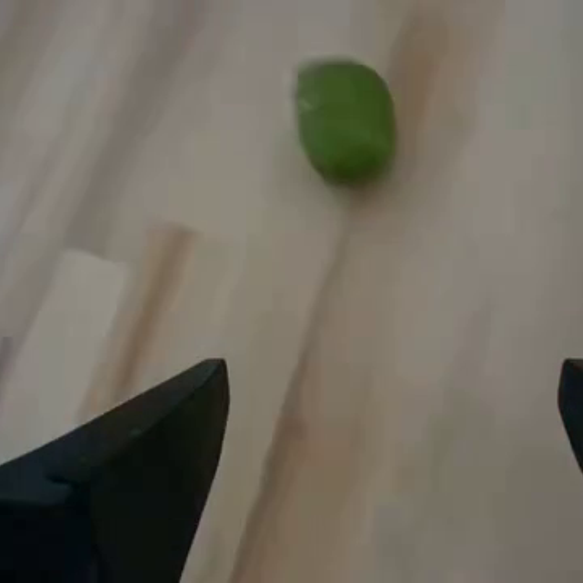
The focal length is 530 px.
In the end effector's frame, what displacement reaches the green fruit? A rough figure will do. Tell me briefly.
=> About 1 cm left, 5 cm up and 13 cm forward.
